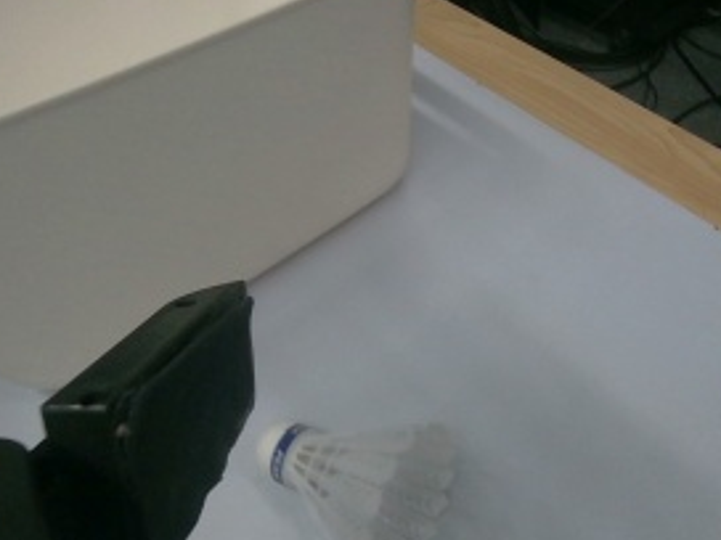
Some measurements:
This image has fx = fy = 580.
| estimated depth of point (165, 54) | 20 centimeters. |
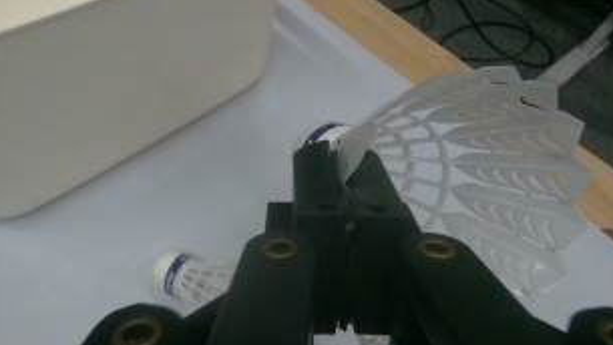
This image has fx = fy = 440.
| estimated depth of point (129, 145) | 30 centimeters. |
